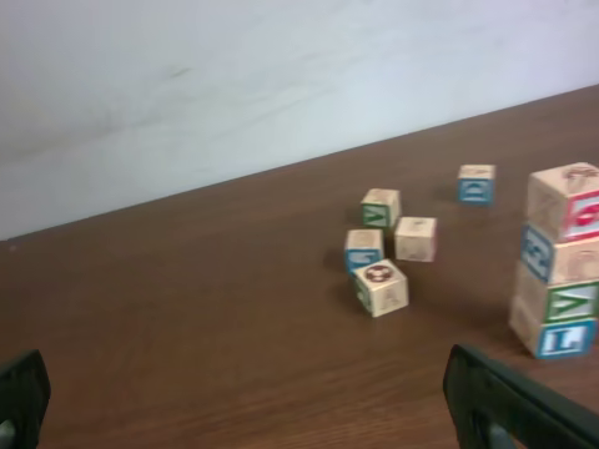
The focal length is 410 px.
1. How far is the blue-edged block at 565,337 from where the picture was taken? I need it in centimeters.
25.0 cm
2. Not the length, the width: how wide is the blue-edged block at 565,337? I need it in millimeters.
33 mm
